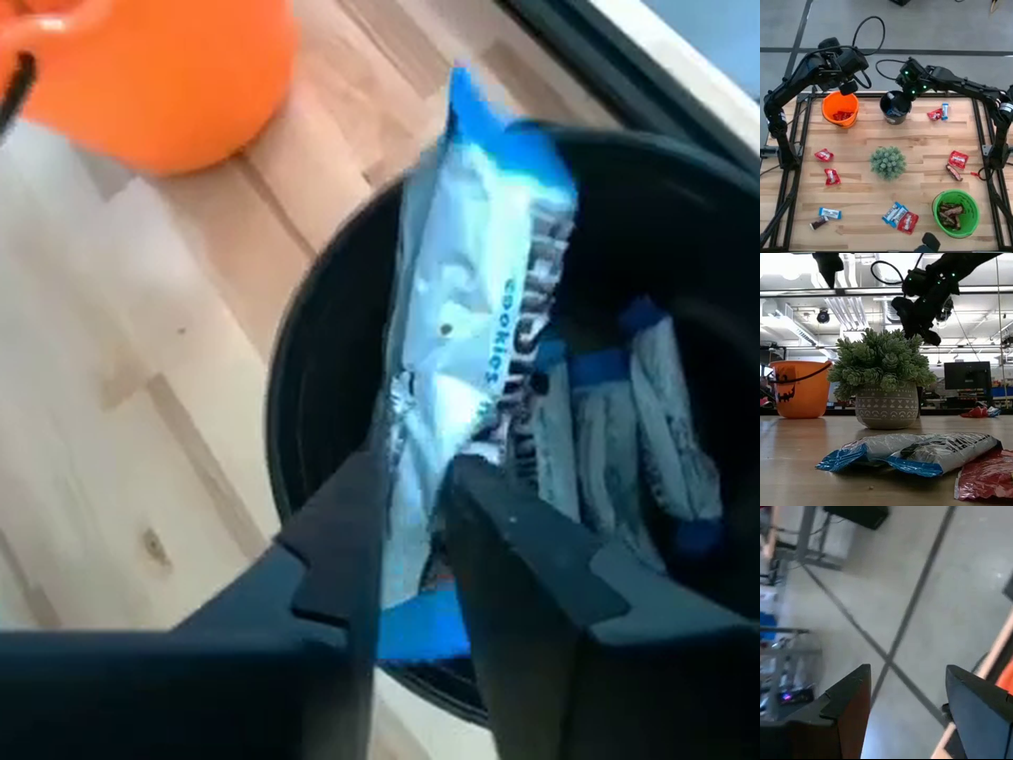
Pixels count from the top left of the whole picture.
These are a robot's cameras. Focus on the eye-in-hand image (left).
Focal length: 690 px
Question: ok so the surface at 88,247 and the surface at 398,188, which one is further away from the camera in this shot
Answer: the surface at 88,247

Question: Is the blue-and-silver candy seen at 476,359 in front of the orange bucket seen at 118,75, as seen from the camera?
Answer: yes

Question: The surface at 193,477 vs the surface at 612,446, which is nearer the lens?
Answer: the surface at 612,446

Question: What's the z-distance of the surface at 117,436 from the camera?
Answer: 32.9 centimetres

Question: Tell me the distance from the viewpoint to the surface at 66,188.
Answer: 36.3 centimetres

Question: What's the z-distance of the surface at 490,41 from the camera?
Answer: 31.1 centimetres

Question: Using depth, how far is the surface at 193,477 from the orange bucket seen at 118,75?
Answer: 17.1 centimetres

